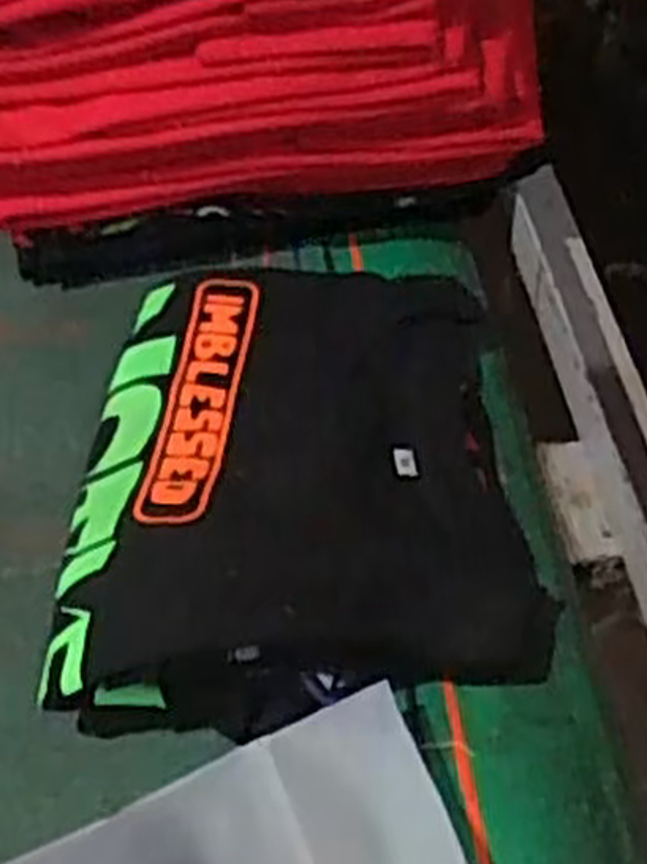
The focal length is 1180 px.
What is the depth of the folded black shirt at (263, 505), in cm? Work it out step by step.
Endpoints: (52, 606), (555, 606)
True span ≈ 21.5 cm
Span in the image = 555 - 52 = 503 px
Depth = focal length * true span / span in the image = 1180 * 21.5 / 503 = 50.4 cm
